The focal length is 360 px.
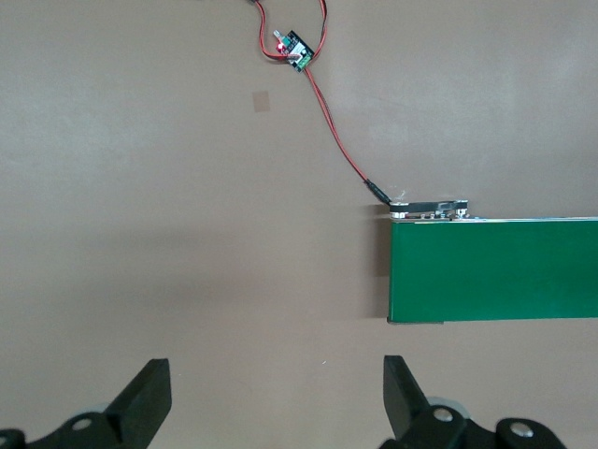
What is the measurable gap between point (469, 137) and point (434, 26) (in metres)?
0.172

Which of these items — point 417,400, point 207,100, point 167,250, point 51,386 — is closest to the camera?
point 417,400

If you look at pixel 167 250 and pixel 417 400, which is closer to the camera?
pixel 417 400

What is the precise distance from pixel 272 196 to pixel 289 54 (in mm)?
210

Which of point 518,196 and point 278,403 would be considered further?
point 278,403

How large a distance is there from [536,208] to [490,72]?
225mm

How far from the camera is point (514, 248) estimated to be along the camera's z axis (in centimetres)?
51.6

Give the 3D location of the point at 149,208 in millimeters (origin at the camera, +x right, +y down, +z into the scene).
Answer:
(-240, -32, 571)

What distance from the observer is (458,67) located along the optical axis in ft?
1.767

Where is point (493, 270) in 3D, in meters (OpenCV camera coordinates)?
(0.278, 0.061, 0.521)

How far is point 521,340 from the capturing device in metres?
0.615

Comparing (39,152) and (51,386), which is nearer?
(39,152)

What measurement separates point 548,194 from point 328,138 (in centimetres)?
36.3

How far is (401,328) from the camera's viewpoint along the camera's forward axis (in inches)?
24.01

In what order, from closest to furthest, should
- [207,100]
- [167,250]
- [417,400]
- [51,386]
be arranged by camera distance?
1. [417,400]
2. [207,100]
3. [167,250]
4. [51,386]

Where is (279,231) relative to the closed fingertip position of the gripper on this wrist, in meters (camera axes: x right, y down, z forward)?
(-0.025, -0.058, 0.415)

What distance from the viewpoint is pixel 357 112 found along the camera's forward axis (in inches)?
21.62

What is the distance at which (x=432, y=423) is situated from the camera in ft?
0.332

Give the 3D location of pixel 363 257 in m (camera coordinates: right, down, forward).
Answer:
(0.099, 0.047, 0.588)

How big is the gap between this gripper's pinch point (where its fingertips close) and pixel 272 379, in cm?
50.1

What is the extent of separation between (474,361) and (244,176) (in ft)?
1.641

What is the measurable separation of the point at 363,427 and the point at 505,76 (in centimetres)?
62.5

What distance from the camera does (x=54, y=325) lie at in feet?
1.973

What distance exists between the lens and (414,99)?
0.546 meters

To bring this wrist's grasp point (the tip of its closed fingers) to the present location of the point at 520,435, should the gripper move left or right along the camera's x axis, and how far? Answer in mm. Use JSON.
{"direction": "right", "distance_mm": 67}

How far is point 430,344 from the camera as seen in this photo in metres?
0.615

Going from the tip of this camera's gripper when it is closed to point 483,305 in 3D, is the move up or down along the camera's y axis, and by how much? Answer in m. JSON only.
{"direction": "down", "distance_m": 0.050}
